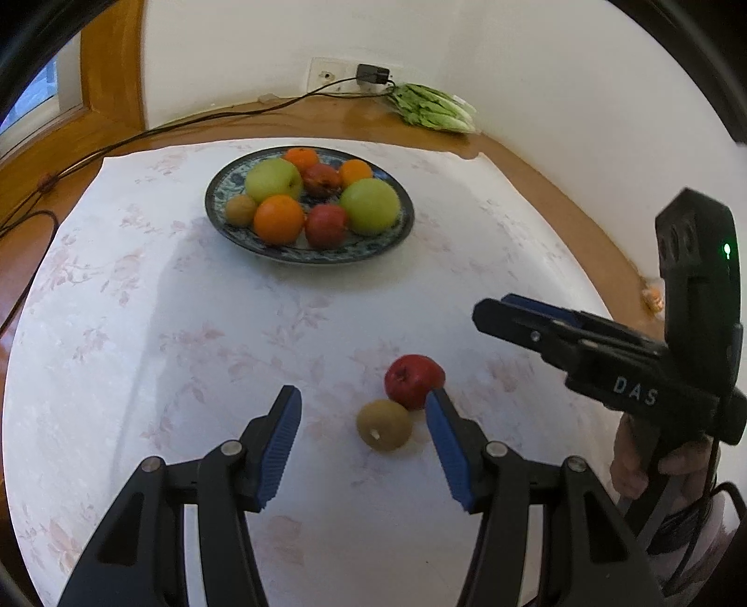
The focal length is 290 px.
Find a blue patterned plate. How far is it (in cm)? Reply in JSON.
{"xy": [219, 216], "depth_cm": 18.3}
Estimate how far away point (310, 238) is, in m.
0.187
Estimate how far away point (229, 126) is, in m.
0.324
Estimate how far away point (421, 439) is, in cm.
14.8
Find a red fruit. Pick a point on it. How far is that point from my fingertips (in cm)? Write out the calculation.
Where the fingertips would meet: pixel (361, 393), depth ~ 13.1 cm
Red fruit: pixel (413, 381), depth ~ 13.6 cm
Ahead = object depth - fingertip depth = 13.6 - 13.1 = 0.5 cm
Right of the fingertips ~ 2.6 cm
Down from the fingertips ~ -0.4 cm
Total distance = sqrt(ahead**2 + right**2 + down**2) = sqrt(0.5**2 + 2.6**2 + (-0.4)**2) = 2.7 cm
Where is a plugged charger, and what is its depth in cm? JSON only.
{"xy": [372, 74], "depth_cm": 43.7}
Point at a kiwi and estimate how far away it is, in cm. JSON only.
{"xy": [383, 425], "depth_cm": 12.5}
